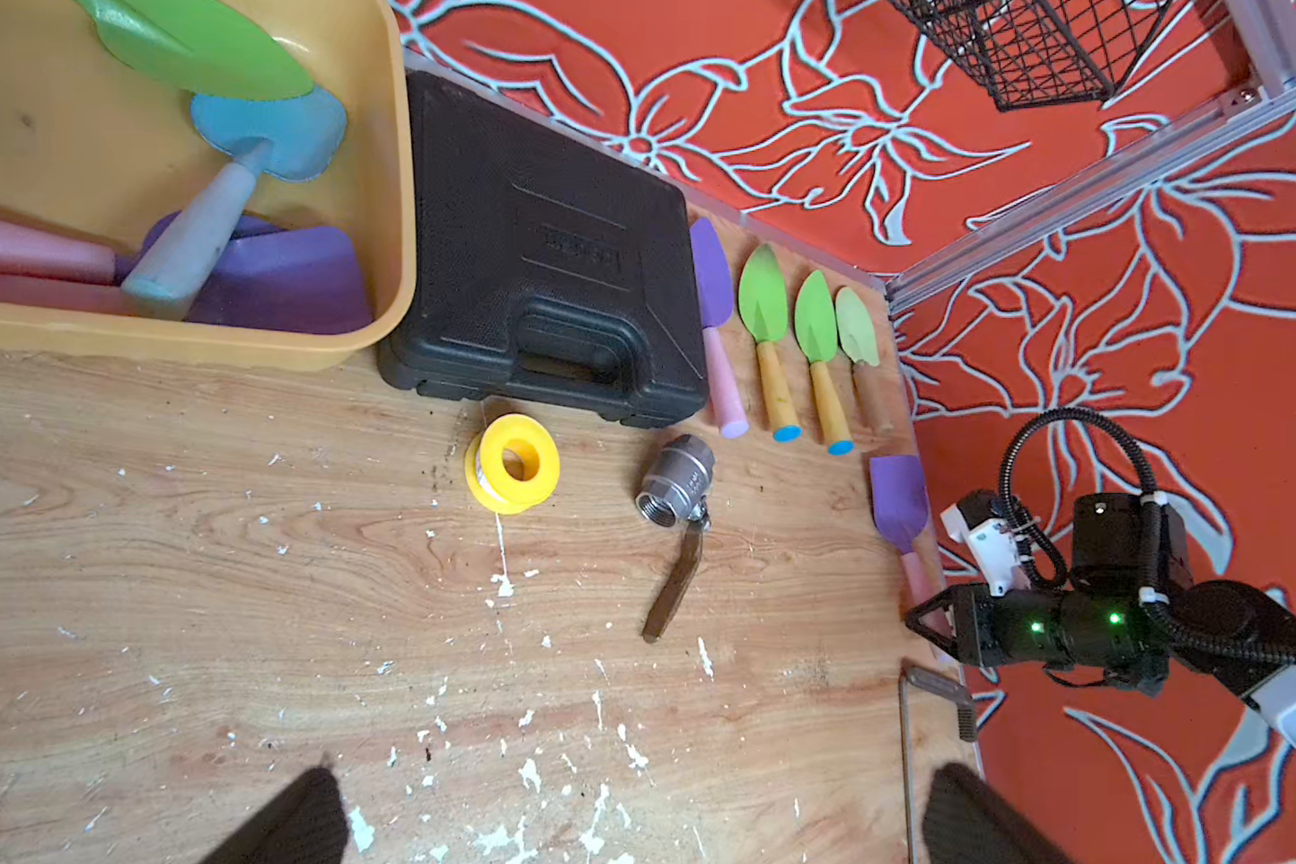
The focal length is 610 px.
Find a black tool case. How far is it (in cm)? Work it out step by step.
Position in the image: (542, 248)
Edges: (537, 402), (568, 136)
Size in the image = √((568 − 537)² + (402 − 136)²) = 268 px
Actual size ≈ 18.8 cm
Depth = focal length × actual size ÷ size in the image = 610 × 18.8 ÷ 268 = 42.8 cm
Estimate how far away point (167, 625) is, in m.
0.287
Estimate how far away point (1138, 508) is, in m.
0.508
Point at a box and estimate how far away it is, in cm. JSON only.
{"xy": [38, 330], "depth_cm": 23.8}
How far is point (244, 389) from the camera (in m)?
0.332
